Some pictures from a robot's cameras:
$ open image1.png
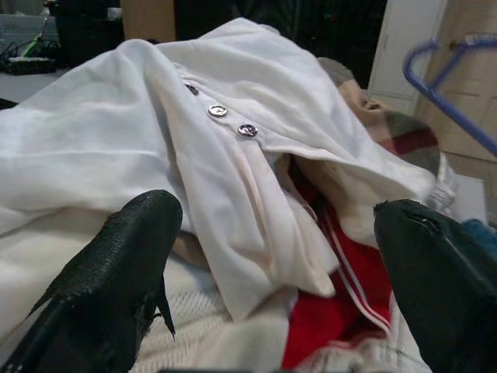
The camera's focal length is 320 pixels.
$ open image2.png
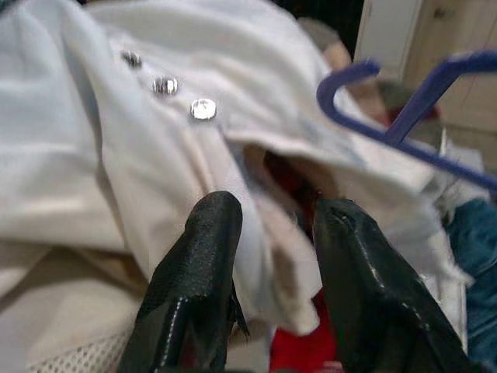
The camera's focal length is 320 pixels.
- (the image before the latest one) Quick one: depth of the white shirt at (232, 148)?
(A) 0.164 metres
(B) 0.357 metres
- (A) 0.164 metres
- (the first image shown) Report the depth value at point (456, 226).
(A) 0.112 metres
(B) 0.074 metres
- (B) 0.074 metres
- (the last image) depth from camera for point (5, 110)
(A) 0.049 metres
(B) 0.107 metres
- (B) 0.107 metres
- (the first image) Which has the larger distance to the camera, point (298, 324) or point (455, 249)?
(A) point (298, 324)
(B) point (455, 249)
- (A) point (298, 324)
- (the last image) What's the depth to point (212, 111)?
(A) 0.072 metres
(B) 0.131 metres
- (B) 0.131 metres
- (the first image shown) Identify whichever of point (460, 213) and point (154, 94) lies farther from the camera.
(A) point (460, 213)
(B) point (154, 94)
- (A) point (460, 213)
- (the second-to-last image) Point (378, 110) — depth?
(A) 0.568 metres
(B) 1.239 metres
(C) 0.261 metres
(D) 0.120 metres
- (C) 0.261 metres
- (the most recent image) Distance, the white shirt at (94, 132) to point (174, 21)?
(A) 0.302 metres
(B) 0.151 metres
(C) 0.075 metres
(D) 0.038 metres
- (C) 0.075 metres
